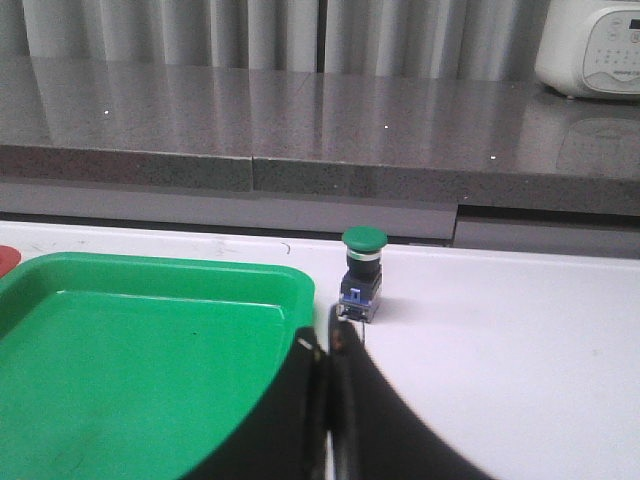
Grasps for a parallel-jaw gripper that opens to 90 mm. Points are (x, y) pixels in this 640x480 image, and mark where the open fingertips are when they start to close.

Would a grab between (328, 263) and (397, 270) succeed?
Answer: Yes

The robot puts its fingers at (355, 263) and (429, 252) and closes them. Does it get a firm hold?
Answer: No

